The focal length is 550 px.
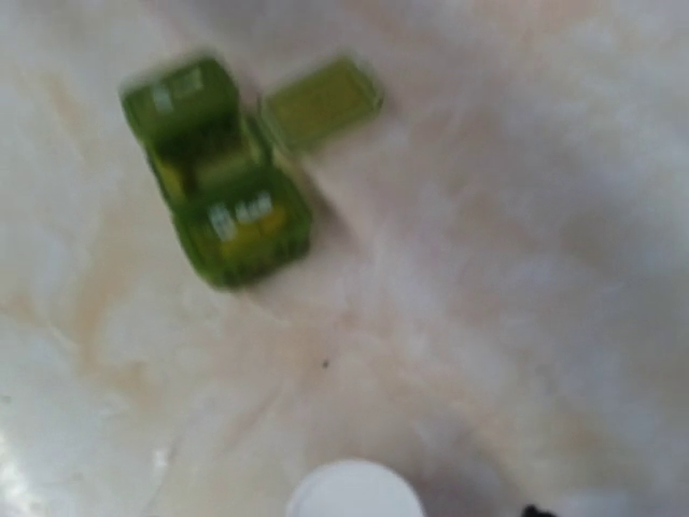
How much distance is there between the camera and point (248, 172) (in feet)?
0.60

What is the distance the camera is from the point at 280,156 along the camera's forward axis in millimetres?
196

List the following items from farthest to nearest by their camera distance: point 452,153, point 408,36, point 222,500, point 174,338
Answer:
point 408,36, point 452,153, point 174,338, point 222,500

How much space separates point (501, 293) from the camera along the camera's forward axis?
19.2 cm

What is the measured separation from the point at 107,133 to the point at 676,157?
0.818ft

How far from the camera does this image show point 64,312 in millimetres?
187

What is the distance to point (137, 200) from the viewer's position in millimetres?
207

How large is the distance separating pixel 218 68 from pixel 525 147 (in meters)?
0.13

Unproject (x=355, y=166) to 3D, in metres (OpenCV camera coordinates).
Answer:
(0.006, -0.036, 0.214)

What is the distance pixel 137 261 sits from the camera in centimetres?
19.6

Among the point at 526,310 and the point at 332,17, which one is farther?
the point at 332,17

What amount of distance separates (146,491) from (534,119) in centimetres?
20.8

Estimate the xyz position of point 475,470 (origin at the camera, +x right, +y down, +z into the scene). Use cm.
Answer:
(4.3, 6.7, 16.6)

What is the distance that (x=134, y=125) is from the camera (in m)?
0.19

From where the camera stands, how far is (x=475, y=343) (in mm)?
184

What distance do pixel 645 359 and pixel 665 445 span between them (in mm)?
31

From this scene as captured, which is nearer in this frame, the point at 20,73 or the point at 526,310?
the point at 526,310

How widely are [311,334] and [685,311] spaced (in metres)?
0.14

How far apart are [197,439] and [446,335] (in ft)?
0.29

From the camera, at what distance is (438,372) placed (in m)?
0.18

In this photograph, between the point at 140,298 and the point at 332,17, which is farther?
the point at 332,17

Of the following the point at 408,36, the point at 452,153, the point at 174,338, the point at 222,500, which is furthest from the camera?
the point at 408,36

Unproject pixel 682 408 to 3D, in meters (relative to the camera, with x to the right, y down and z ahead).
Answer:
(0.122, 0.054, 0.174)
